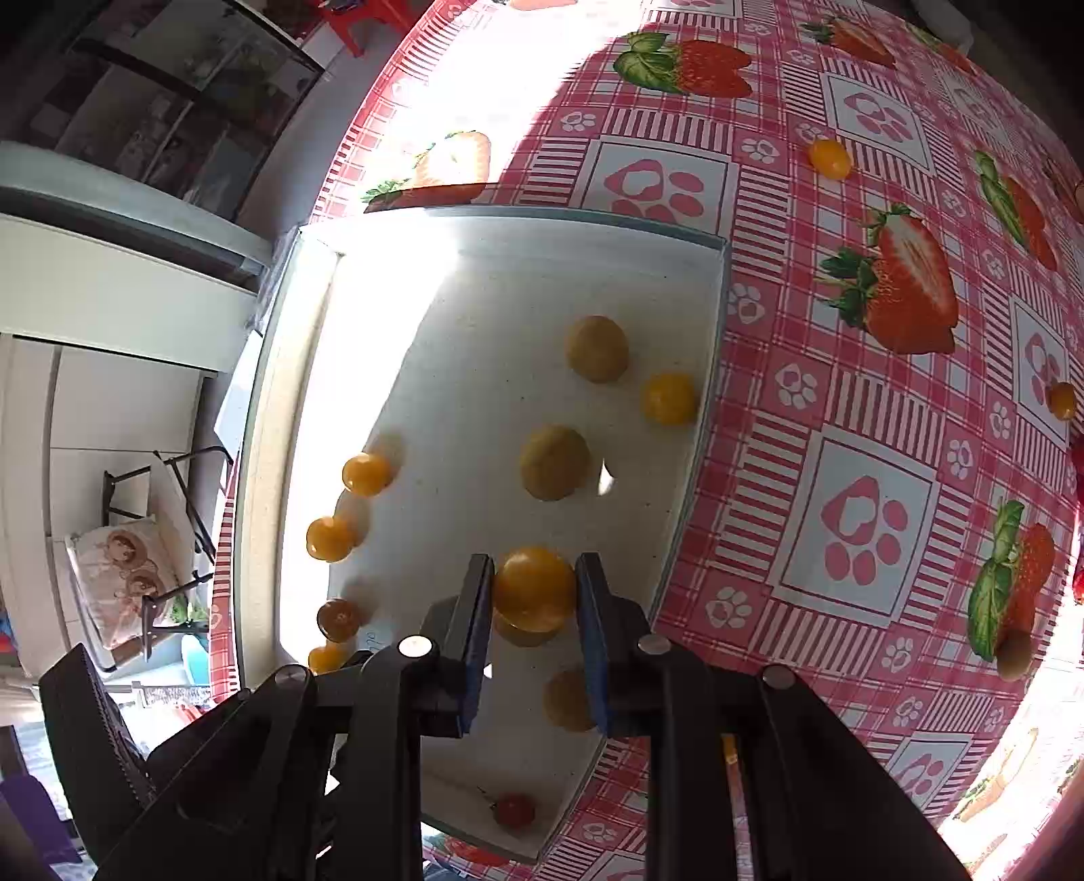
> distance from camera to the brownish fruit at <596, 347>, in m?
Roughly 0.142 m
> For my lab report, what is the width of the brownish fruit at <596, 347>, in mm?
Roughly 23 mm
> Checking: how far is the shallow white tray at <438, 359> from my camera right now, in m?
Roughly 0.180 m
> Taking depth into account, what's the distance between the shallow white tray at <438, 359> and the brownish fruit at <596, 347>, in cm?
Roughly 7.5 cm
